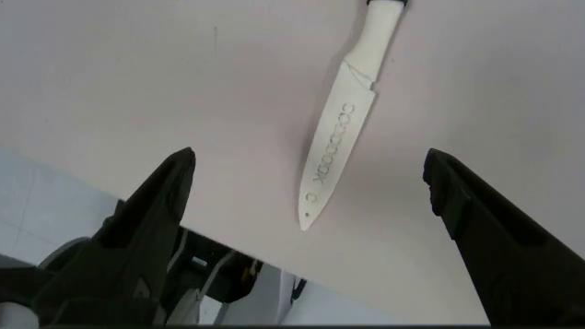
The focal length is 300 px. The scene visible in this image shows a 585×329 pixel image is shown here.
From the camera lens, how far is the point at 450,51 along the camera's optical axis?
174 millimetres

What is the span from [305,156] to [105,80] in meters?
0.141

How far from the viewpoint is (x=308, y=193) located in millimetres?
196

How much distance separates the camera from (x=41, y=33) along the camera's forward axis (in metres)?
0.192

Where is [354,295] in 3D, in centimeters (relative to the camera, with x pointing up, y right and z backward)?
(-9.5, 4.4, -21.5)

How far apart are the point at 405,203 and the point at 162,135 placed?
167 mm

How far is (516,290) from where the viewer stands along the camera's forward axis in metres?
0.072

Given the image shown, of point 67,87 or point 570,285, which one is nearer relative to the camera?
point 570,285

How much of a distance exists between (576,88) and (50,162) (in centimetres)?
34.4

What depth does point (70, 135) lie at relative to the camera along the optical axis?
206 millimetres

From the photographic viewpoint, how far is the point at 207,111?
0.634 ft

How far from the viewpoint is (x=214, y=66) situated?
0.187 meters

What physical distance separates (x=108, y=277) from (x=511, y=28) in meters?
0.220

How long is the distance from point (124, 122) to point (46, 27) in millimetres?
76

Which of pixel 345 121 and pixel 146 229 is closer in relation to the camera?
pixel 146 229

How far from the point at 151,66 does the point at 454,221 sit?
189 millimetres

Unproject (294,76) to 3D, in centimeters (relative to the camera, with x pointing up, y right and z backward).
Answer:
(5.4, 0.1, -18.4)

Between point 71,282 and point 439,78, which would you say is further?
point 439,78

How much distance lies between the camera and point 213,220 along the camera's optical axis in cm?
21.1

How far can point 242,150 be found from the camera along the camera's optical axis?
197 mm

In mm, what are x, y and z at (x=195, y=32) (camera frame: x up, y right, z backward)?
(81, -60, -183)
